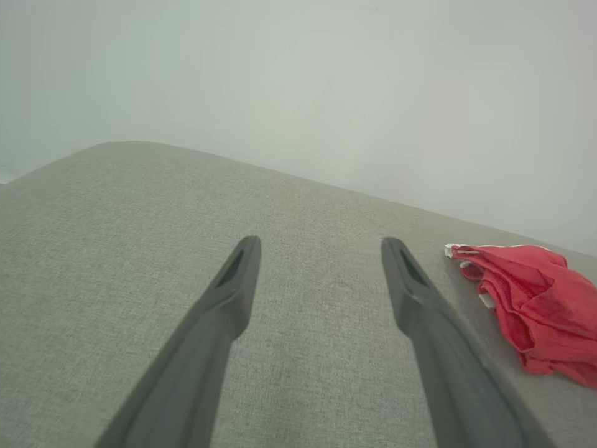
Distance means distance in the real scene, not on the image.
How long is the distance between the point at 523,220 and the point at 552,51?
0.355 metres

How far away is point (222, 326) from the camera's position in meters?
0.076

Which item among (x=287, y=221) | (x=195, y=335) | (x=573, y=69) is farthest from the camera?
(x=573, y=69)

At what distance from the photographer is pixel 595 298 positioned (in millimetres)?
231

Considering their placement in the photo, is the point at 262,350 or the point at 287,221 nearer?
the point at 262,350

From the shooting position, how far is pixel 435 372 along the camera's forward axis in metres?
0.065

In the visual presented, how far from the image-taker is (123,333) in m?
0.197

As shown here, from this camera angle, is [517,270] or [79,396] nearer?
[79,396]

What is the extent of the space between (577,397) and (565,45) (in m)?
0.623

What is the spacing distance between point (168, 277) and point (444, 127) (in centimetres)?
59.8

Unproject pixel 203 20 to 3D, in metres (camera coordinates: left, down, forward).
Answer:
(0.173, -0.371, 0.560)

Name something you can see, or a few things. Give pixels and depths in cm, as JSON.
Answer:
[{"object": "garment", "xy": [559, 311], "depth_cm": 21.7}]

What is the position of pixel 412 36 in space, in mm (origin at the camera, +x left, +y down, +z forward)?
(-209, -343, 545)

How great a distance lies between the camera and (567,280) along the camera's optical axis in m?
0.246

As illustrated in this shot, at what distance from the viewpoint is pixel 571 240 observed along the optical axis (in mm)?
690

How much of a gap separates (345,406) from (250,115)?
576 millimetres

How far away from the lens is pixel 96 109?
0.643m

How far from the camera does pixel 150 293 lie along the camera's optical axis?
22.6 centimetres
